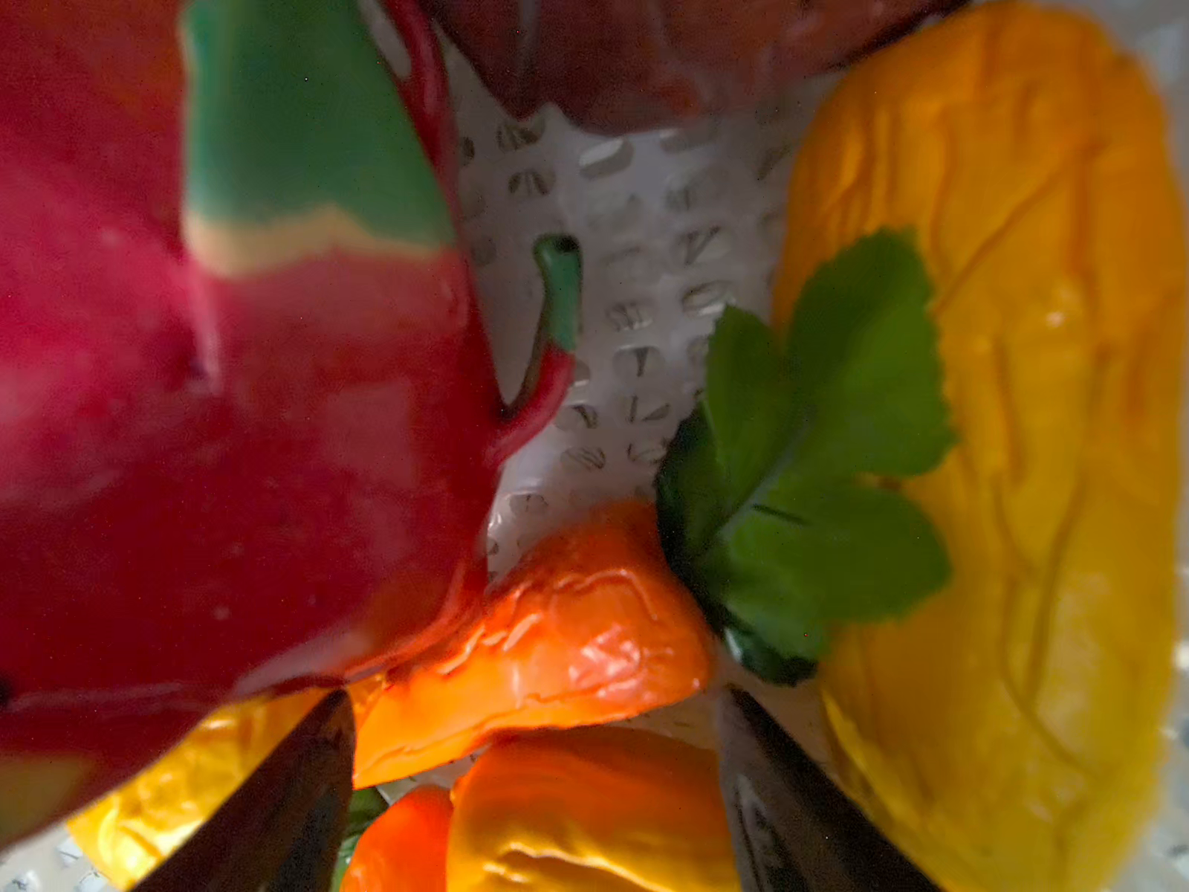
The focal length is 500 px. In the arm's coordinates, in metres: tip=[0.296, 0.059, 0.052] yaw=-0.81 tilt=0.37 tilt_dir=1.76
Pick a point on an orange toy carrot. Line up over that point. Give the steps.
Orange toy carrot: at (530, 641)
Where the gripper would land: (539, 705)
Offset right in the image ≈ -0.002 m
Offset up in the image ≈ 0.012 m
Image right, in the arm's axes = (cos(yaw), sin(yaw)) = (cos(-0.81), sin(-0.81)) = (0.689, -0.724)
Image up, in the arm's axes = (-sin(yaw), cos(yaw)) = (0.724, 0.689)
Move = offset right · image right + offset up · image up = -0.002 · (0.689, -0.724) + 0.012 · (0.724, 0.689) = (0.007, 0.010) m
Target = tip + move = (0.296, 0.059) + (0.007, 0.010) = (0.303, 0.069) m
Distance to move = √(0.007² + 0.010²) = 0.012 m
Lined up before moving (within 0.02 m)? 0.012 < 0.02, so yes
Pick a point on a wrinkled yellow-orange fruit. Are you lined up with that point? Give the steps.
Wrinkled yellow-orange fruit: at (593, 811)
Where the gripper would land: (539, 705)
Offset right in the image ≈ 0.011 m
Offset up in the image ≈ -0.022 m
Image right, in the arm's axes = (cos(yaw), sin(yaw)) = (cos(-0.81), sin(-0.81)) = (0.689, -0.724)
Image up, in the arm's axes = (-sin(yaw), cos(yaw)) = (0.724, 0.689)
Move = offset right · image right + offset up · image up = 0.011 · (0.689, -0.724) + (-0.022) · (0.724, 0.689) = (-0.008, -0.023) m
Target = tip + move = (0.296, 0.059) + (-0.008, -0.023) = (0.288, 0.036) m
Distance to move = √((-0.008)² + (-0.023)²) = 0.024 m
Lined up (within 0.02 m)? 0.024 ≥ 0.02, so no
